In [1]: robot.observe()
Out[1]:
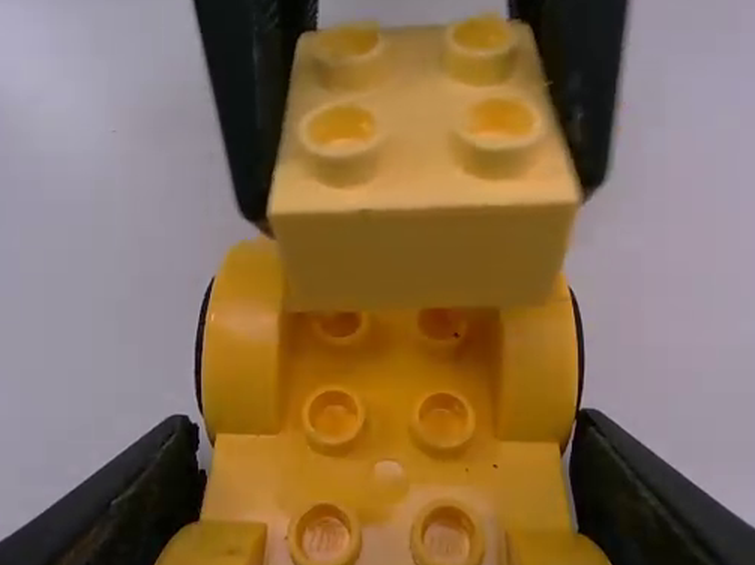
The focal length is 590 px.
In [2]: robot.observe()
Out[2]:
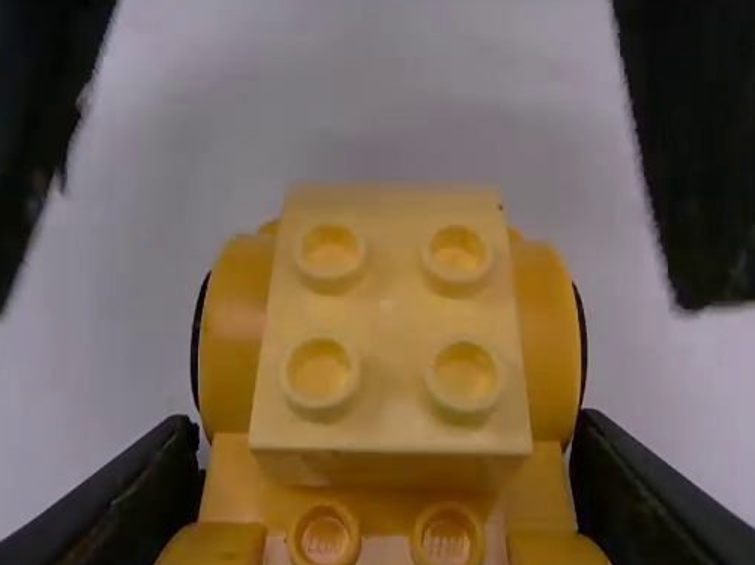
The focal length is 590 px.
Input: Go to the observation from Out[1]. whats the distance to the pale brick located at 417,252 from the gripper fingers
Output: Roughly 4.3 cm
